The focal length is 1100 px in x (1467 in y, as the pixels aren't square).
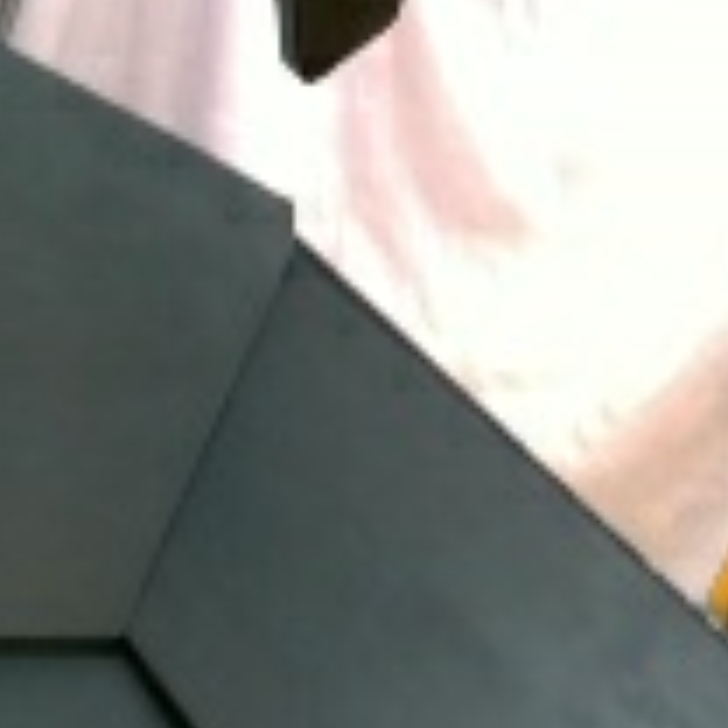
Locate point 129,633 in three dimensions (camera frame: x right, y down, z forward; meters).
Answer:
(-0.109, 0.096, 0.527)

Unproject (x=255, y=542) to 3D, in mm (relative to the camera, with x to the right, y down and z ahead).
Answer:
(-52, 67, 550)

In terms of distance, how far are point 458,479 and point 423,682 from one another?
9.5 centimetres

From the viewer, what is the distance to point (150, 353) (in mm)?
565

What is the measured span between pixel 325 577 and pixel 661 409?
215 mm

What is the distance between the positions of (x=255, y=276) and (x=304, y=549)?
14.7 cm

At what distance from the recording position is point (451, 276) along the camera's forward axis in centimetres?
69.9

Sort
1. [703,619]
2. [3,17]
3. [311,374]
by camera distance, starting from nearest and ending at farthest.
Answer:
1. [703,619]
2. [311,374]
3. [3,17]

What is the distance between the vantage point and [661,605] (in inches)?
20.12

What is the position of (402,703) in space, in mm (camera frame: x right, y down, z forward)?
(18, 115, 491)

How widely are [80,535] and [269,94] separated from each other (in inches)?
14.80

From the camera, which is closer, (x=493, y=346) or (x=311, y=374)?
(x=311, y=374)

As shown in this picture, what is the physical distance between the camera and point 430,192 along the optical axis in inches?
28.25

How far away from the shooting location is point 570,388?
0.643 meters

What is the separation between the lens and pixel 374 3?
15.2 centimetres

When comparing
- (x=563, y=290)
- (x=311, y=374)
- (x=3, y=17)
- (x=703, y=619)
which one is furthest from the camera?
(x=3, y=17)

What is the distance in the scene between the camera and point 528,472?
22.18 inches

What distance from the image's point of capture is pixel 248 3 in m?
0.851

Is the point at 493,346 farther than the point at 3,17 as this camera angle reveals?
No

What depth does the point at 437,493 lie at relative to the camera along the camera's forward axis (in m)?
0.559

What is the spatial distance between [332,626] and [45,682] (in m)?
0.127

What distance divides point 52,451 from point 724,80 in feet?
1.296
